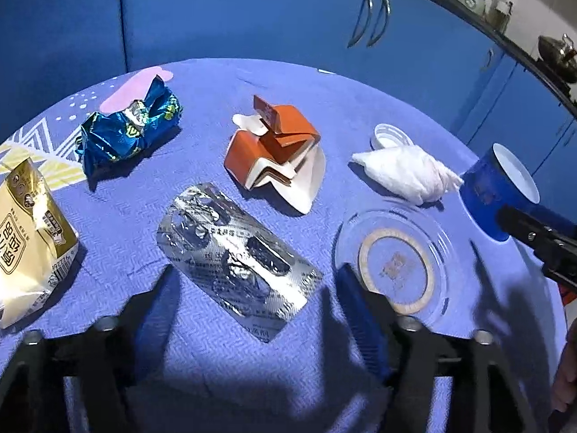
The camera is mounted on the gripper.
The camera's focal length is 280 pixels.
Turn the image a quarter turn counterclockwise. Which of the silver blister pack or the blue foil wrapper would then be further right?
the silver blister pack
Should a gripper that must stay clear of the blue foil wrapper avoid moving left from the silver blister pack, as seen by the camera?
yes
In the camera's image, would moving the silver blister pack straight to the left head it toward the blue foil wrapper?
yes
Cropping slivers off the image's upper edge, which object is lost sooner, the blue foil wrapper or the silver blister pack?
the blue foil wrapper
